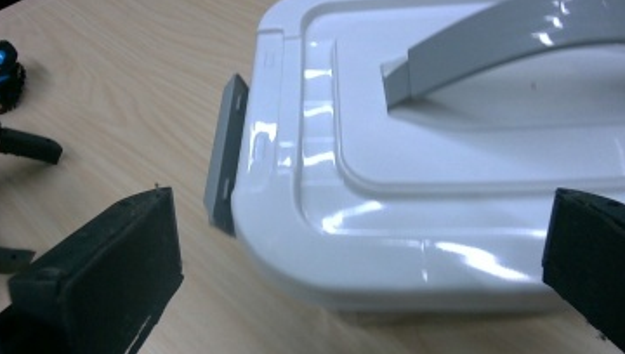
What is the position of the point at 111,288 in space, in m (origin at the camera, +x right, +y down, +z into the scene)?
(-0.033, 0.018, 0.062)

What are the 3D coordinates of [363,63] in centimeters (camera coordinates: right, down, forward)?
(3.2, -7.1, 23.4)

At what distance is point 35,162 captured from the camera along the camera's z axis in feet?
1.084

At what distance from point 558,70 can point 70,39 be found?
1.567 feet

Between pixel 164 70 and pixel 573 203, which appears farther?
pixel 164 70

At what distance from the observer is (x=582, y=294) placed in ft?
0.246

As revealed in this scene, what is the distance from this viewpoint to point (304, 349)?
22.5 centimetres

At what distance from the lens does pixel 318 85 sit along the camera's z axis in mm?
225

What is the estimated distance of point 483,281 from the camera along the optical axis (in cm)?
14.4

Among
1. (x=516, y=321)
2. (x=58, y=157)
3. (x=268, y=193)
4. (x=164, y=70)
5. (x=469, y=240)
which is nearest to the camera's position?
(x=469, y=240)

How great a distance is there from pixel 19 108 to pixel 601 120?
47.2cm

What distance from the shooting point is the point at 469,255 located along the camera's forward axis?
150 mm

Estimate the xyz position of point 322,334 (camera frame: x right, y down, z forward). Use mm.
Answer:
(6, 96, 229)

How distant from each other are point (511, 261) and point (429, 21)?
177mm

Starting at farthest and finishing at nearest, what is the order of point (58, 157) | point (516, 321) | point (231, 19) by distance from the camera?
point (231, 19) > point (58, 157) > point (516, 321)

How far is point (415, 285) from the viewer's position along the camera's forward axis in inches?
5.83

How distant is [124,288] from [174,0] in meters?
0.474

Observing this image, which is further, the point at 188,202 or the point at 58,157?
the point at 58,157

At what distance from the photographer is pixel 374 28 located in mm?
252

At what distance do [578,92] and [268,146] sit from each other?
176mm

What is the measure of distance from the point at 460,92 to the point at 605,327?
16.5 cm

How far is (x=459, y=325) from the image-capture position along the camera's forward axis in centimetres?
22.5
